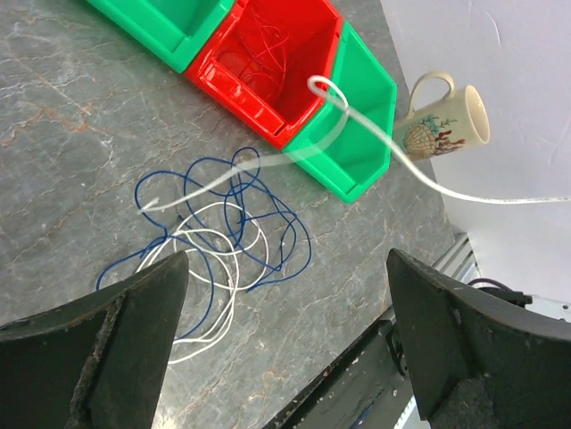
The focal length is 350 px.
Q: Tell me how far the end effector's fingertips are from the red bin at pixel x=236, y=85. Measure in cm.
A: 22.8 centimeters
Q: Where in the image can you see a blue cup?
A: not found
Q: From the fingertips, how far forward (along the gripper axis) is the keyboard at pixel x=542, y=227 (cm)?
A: keyboard not found
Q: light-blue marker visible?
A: nope
